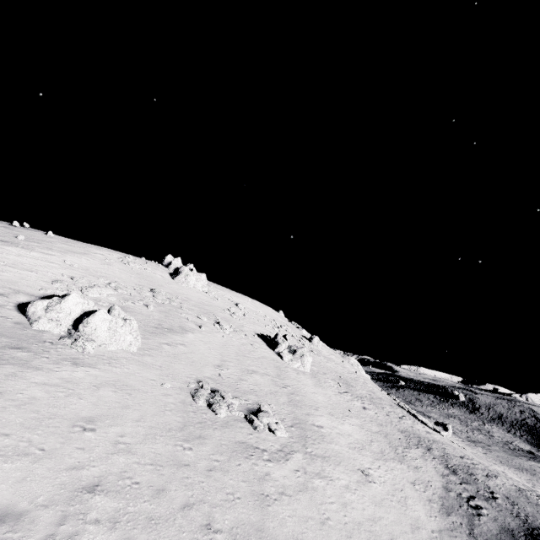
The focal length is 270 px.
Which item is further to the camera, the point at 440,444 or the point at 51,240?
the point at 51,240

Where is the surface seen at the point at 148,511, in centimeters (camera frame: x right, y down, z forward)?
(-413, 818, 914)

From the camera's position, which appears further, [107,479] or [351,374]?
[351,374]

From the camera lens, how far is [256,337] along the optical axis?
39.3m

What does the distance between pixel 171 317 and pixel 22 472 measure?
21.4 meters

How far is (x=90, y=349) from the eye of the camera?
1681cm

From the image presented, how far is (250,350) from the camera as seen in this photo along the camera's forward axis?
32.4m

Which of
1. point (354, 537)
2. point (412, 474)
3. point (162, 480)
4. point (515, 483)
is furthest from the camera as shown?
point (515, 483)

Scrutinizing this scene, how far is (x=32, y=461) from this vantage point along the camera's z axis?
9125 mm

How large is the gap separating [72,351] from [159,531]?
11.9 meters

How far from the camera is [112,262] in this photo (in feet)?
126

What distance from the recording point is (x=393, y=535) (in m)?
13.5

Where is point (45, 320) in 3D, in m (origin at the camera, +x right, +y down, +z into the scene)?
(-14.47, 3.23, 17.38)

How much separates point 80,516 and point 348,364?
64298mm

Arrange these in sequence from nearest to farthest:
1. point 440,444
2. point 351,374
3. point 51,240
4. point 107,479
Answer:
point 107,479 < point 440,444 < point 51,240 < point 351,374

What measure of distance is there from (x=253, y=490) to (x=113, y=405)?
7879mm

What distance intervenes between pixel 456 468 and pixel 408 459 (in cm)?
481

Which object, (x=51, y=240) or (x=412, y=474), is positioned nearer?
(x=412, y=474)

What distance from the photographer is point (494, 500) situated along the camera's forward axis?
19.9 metres

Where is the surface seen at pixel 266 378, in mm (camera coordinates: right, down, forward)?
(-373, 10641, 26500)

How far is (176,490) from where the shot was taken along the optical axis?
10430 millimetres

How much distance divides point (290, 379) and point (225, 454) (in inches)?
663

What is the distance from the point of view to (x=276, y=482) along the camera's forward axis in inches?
527
